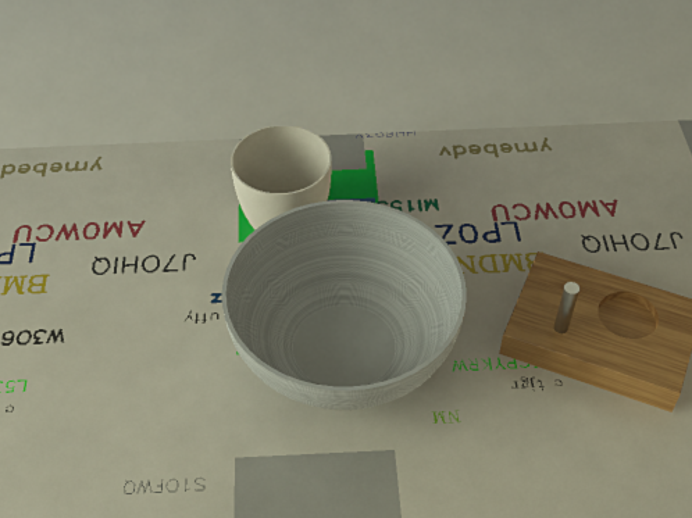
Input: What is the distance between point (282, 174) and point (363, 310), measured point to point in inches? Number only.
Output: 4.3
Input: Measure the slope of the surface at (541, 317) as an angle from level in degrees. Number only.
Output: 0
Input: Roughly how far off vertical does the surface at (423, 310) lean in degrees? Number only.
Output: 45
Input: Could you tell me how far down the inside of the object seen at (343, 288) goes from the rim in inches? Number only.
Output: 2.0
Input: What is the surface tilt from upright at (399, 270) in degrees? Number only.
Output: 39
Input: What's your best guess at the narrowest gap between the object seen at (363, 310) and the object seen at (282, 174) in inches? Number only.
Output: 0.5
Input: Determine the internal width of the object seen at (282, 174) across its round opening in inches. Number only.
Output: 2.2
